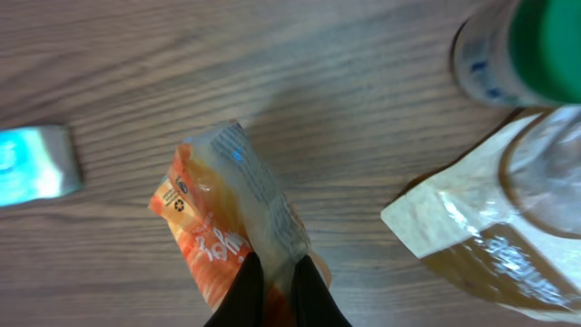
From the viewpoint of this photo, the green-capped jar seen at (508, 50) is 14.2 centimeters away.
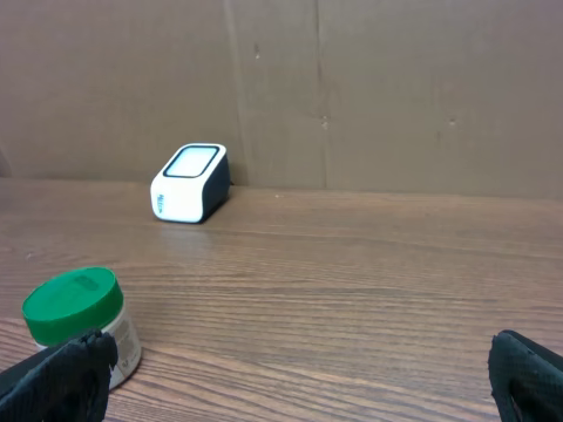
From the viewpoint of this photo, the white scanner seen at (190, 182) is 56.6 centimeters away.
